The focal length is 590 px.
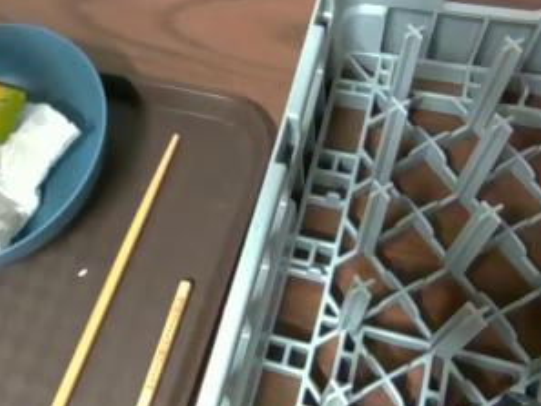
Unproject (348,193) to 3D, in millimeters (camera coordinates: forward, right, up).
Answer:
(401, 50, 6)

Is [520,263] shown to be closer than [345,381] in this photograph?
No

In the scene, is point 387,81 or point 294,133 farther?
point 387,81

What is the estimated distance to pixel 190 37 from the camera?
489 millimetres

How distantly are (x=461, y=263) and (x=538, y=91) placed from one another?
153 millimetres

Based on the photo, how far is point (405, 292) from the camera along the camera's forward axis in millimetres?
365

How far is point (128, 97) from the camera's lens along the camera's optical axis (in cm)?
45.8

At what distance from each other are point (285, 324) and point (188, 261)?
0.077 meters

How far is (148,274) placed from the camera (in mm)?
391

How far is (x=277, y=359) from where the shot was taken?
0.359 metres

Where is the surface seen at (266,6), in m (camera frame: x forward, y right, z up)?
(0.499, -0.005, 0.162)

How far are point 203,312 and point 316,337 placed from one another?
0.073 m

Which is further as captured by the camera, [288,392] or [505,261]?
[505,261]

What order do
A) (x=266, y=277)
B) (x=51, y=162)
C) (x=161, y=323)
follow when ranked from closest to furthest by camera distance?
(x=266, y=277), (x=161, y=323), (x=51, y=162)

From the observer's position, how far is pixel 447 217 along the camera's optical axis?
398 millimetres

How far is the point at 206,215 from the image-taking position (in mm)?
409

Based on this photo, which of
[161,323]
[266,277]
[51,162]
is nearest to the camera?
[266,277]

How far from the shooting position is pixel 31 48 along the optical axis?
1.424 feet

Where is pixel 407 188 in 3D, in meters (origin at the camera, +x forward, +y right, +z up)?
(0.412, 0.089, 0.009)

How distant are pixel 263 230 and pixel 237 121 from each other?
0.163 m

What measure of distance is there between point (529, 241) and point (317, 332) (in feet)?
0.473

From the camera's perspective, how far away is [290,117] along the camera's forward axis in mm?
330

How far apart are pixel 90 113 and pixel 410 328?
263 mm
